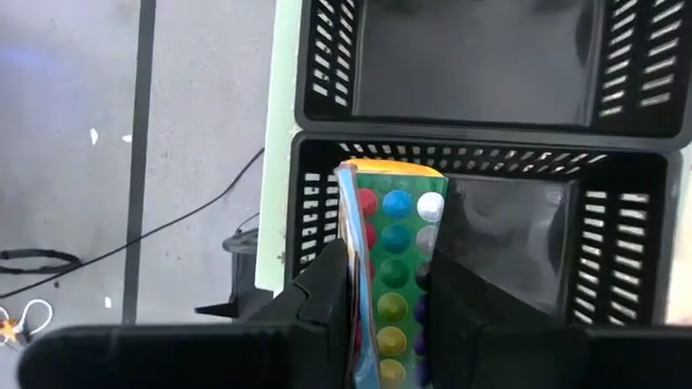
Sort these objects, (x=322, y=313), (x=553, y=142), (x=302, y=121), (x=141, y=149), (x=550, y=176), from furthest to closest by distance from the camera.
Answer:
(x=141, y=149) > (x=550, y=176) > (x=302, y=121) > (x=553, y=142) > (x=322, y=313)

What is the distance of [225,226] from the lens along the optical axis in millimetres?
1352

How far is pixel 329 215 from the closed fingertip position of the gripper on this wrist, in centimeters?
8.0

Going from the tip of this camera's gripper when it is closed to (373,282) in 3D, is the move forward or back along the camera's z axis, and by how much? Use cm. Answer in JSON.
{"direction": "back", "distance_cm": 2.6}

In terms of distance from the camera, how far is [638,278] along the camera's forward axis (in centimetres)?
14.9

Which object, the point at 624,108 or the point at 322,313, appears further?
the point at 624,108

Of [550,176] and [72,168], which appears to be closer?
[550,176]

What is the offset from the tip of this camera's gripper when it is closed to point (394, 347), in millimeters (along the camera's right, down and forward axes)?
(1, 16, -27)

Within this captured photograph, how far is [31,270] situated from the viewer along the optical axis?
153.3 cm

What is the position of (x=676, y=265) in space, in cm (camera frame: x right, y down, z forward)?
(16.4, 3.4, 17.4)

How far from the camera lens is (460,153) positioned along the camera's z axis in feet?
0.539

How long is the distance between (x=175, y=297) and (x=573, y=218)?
1.547 m

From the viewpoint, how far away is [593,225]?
0.179 metres

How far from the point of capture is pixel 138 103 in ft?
4.659

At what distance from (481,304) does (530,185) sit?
0.485 feet

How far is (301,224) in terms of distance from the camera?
16.4 centimetres

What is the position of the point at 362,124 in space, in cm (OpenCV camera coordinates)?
(0.6, -3.3, 15.7)

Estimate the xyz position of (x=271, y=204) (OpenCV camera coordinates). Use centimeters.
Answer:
(-5.0, 0.4, 22.8)

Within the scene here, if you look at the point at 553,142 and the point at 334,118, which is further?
the point at 334,118

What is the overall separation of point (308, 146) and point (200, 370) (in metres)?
0.136

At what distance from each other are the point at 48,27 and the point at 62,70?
19.8 cm

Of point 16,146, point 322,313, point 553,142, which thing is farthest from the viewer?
point 16,146

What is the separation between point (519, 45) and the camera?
0.186m

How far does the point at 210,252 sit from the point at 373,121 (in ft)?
4.465

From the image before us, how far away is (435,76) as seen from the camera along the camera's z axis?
19.6cm

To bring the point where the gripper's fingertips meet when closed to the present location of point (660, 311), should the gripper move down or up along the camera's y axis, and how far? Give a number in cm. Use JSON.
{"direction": "down", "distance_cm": 2.7}

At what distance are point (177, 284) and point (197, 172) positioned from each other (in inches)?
18.51
